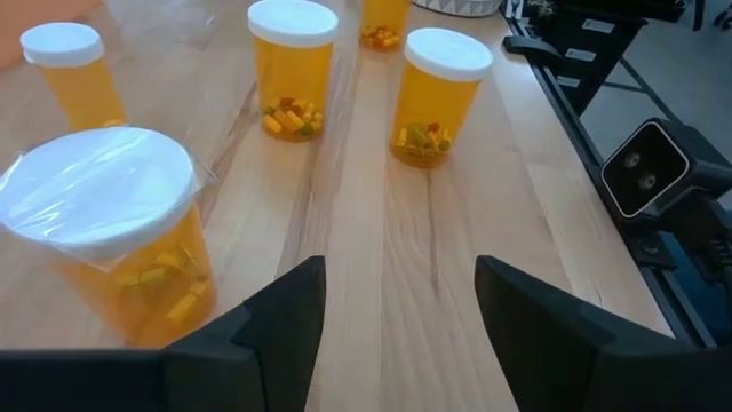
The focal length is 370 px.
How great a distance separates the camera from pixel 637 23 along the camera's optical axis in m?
0.525

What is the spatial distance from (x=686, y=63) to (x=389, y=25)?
138.09 inches

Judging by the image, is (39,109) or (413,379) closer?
(413,379)

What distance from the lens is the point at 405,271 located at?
16.9 centimetres

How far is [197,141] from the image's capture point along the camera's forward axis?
0.208m

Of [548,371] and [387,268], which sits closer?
[548,371]

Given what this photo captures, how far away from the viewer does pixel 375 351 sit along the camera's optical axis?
14.2cm

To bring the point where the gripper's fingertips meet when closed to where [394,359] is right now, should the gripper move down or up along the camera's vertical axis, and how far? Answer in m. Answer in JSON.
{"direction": "down", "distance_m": 0.038}

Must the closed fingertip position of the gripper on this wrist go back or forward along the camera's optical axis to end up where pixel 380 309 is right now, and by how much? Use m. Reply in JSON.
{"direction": "forward", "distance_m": 0.045}

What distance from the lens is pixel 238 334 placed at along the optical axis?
6.3 cm

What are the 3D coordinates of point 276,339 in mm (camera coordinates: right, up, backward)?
(-17, -23, -66)

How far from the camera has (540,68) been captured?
0.349m

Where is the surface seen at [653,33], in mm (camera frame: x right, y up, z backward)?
(2400, 1481, -3088)

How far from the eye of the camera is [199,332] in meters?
0.064

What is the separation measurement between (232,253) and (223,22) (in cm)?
24.1

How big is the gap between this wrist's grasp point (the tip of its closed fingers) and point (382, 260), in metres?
0.062

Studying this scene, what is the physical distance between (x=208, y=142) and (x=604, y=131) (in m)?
2.189

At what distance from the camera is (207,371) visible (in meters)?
0.045

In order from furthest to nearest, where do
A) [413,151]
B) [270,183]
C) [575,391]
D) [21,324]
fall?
1. [413,151]
2. [270,183]
3. [21,324]
4. [575,391]

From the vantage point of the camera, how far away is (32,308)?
0.438ft

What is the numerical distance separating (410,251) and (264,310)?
0.372 ft

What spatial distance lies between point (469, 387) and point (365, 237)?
7.8 cm

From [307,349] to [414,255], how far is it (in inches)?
3.84

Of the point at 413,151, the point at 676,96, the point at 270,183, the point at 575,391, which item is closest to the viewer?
the point at 575,391

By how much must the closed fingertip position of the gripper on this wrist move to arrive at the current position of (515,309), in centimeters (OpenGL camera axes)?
(2.3, -0.3, 2.7)

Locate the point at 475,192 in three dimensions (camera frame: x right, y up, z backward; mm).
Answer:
(61, 10, -214)
